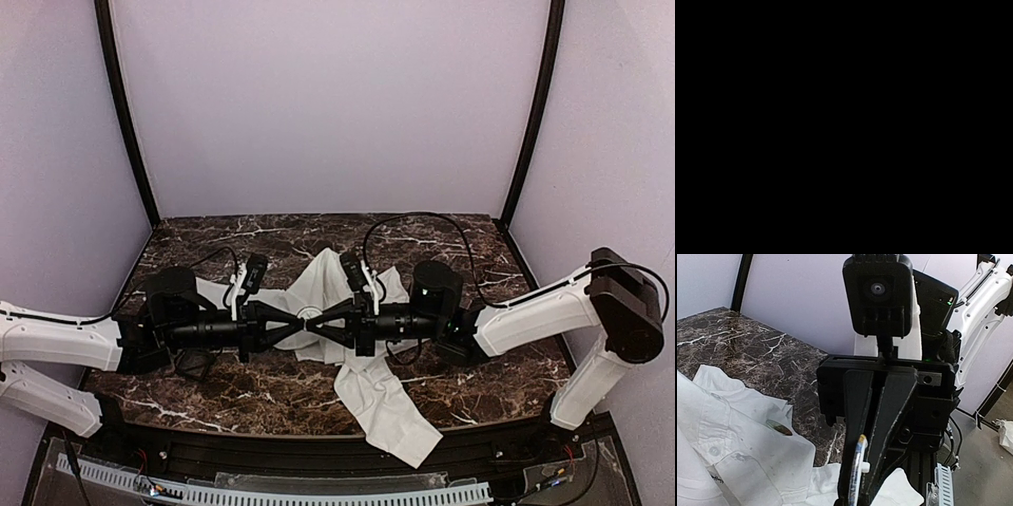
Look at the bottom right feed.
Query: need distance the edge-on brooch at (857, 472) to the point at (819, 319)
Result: approx. 694 mm
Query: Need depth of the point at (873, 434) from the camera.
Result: approx. 113 mm
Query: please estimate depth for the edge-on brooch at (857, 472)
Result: approx. 90 mm
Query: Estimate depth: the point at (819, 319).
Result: approx. 735 mm
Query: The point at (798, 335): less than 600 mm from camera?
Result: no
